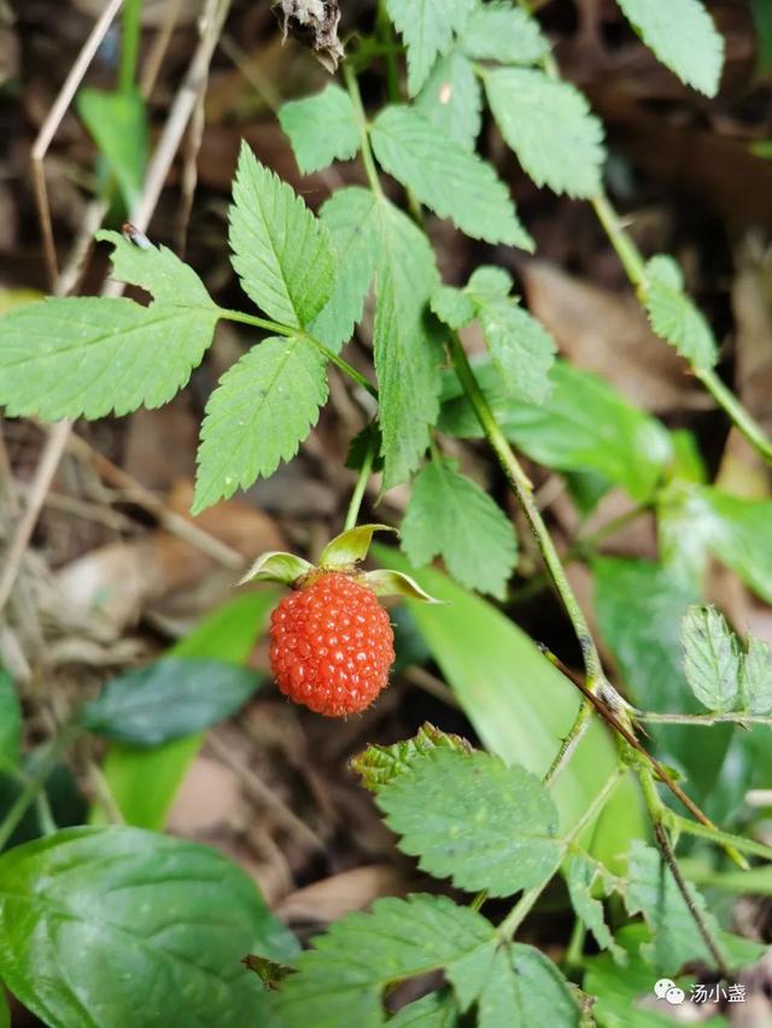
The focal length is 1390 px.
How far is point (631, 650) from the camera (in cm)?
26.8
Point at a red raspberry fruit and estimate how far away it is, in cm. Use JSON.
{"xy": [332, 645], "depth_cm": 18.2}
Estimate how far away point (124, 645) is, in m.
0.310
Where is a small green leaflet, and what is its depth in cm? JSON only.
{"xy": [278, 245], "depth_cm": 18.6}
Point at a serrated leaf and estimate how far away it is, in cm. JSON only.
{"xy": [405, 342], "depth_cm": 20.1}
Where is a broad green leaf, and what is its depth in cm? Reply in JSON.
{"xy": [520, 702], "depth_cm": 25.5}
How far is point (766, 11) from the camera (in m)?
0.315
